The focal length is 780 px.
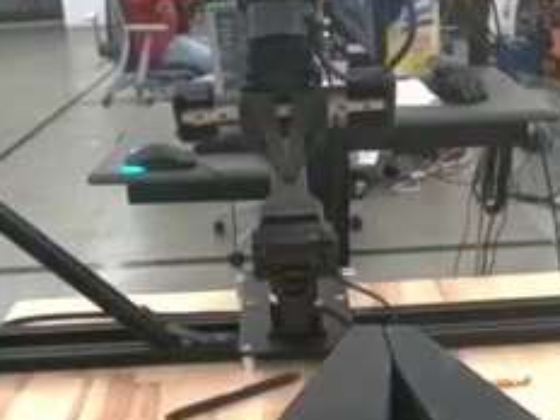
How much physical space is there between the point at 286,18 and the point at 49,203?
3441mm

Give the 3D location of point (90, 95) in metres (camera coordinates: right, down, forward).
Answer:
(-1.215, -0.737, 5.092)

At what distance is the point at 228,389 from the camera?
0.80 m

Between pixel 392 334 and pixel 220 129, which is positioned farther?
pixel 220 129

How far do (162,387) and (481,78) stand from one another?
950 mm

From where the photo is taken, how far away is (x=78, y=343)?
87.1 cm

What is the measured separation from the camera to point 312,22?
2.146ft

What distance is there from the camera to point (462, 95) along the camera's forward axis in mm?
1355

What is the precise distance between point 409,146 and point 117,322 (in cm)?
57.0

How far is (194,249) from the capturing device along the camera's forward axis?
10.747ft

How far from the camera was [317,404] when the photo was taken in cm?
7.9

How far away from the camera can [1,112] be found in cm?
492.4

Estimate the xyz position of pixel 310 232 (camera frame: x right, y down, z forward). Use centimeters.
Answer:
(3.2, 2.4, 81.6)

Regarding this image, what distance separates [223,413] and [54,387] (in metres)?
0.19

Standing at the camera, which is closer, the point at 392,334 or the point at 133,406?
the point at 392,334

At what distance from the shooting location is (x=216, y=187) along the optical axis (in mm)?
1268

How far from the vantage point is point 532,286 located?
954 mm

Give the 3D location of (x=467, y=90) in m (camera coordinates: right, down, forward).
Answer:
(0.328, -0.208, 1.360)

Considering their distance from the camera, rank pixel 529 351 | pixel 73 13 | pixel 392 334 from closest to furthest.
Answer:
pixel 392 334
pixel 529 351
pixel 73 13

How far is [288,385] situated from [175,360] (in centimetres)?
13.5

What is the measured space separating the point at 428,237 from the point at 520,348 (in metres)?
2.57

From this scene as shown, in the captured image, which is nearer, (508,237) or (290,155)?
(290,155)

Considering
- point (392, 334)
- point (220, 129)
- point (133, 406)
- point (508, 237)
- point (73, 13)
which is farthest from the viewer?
point (73, 13)
